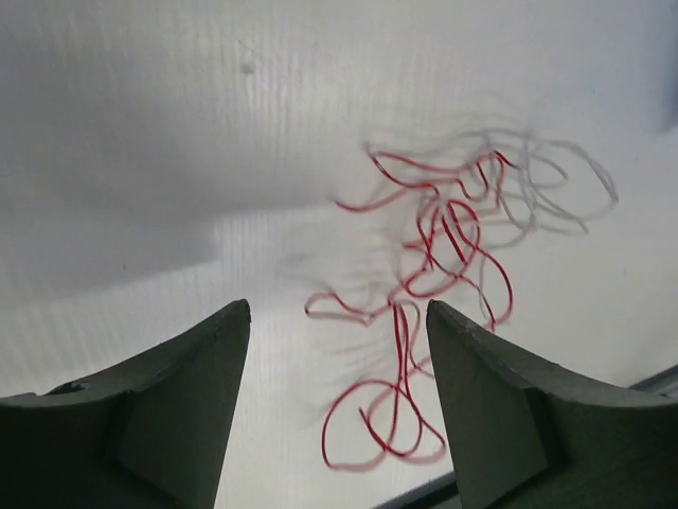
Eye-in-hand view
d_depth(the point at (577,269), the point at (354,52)):
0.140 meters
lens-to-point at (548,34) distance:
0.189 meters
depth gap the point at (378,151) vs the point at (2,265):
0.044 meters
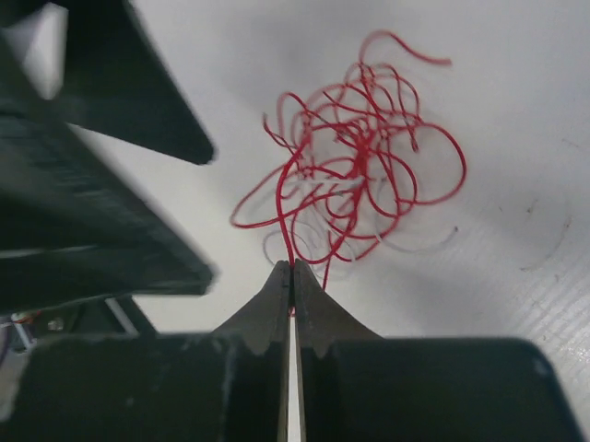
d_depth(the point at (540,168), the point at (308,285)):
0.066 meters
lens-to-point at (290,299) distance:
0.103 meters
depth gap the point at (213,224) vs the point at (569,185):
0.114 meters
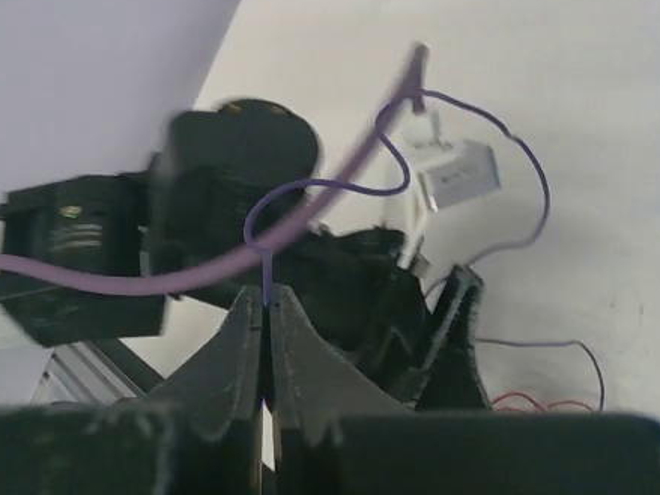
d_depth(the point at (274,39), the point at (645,276)):
0.343 meters
lens-to-point at (302,63) distance:
0.680 meters
